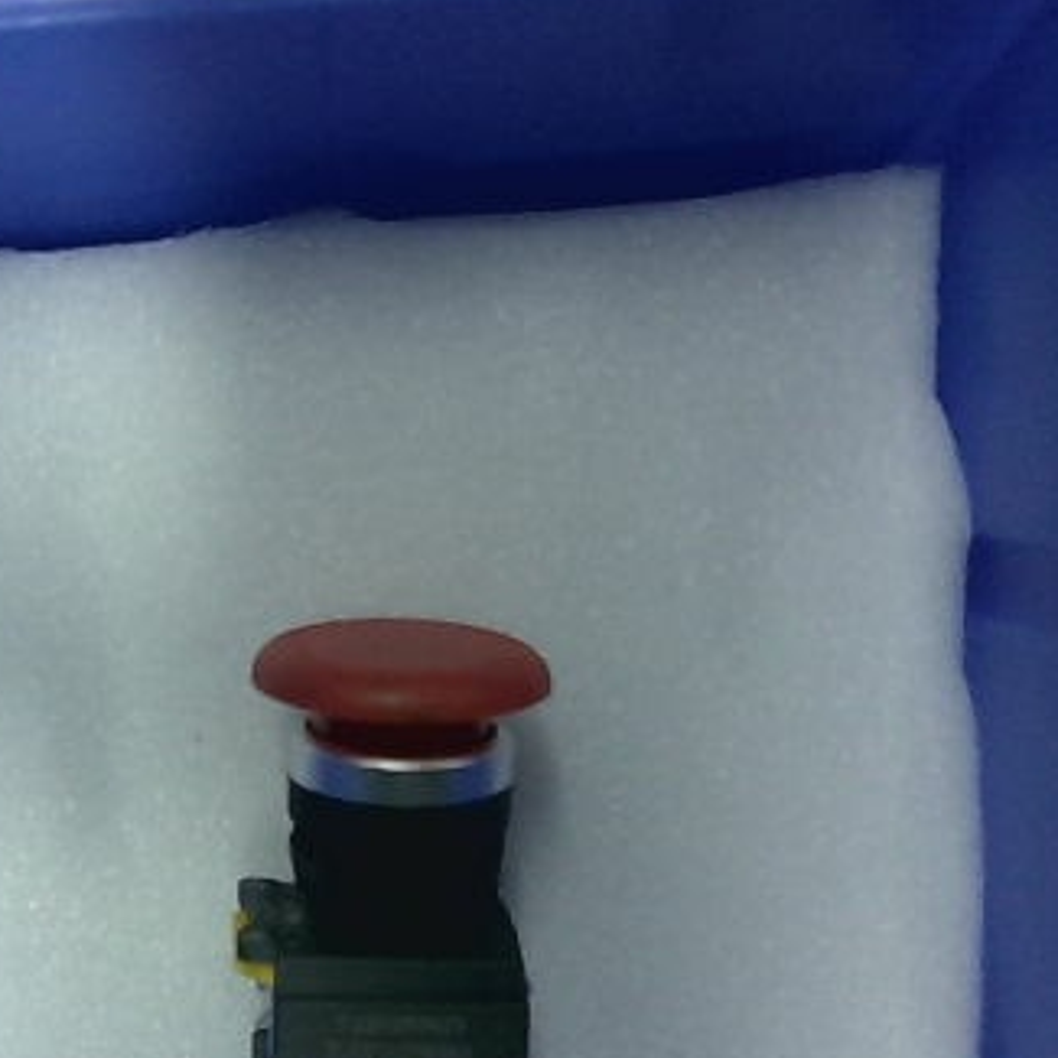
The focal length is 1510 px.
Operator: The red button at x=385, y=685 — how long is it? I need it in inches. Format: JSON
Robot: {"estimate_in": 1.4}
